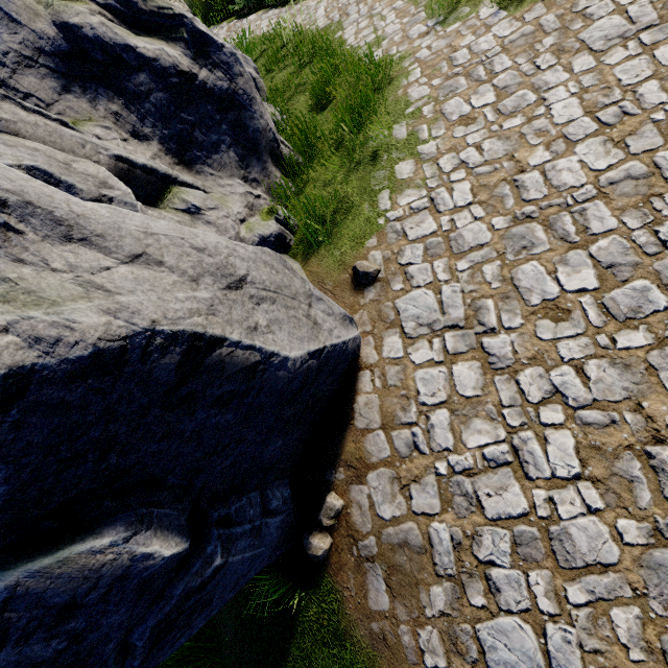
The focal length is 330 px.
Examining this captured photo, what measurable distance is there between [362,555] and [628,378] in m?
2.70

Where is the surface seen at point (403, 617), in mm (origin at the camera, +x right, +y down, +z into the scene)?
(593, 2421, 2854)

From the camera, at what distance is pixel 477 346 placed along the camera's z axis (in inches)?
125

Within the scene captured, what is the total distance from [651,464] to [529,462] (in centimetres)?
78

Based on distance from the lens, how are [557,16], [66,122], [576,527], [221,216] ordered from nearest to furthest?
[576,527], [66,122], [221,216], [557,16]

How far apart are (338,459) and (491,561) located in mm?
1485

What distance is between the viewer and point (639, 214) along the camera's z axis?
298cm

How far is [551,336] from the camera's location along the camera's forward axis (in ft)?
9.68

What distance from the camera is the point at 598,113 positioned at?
3498 mm

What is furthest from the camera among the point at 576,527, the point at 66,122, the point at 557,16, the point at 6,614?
the point at 557,16

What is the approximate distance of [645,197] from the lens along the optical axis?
300 centimetres

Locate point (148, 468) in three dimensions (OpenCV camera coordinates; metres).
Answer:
(-1.01, 0.73, 1.81)

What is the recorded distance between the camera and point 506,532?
2676 millimetres

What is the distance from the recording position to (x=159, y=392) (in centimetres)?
166

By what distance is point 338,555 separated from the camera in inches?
125

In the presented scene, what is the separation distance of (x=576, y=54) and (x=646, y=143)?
1625mm

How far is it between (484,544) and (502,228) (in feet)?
9.71

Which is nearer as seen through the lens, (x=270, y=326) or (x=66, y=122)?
(x=270, y=326)

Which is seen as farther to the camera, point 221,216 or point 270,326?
point 221,216

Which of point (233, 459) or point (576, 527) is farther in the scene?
point (576, 527)

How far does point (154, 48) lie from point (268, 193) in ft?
6.05

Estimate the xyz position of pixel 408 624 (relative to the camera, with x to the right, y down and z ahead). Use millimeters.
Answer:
(631, 2458, 2824)

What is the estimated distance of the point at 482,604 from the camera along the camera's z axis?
2631 millimetres
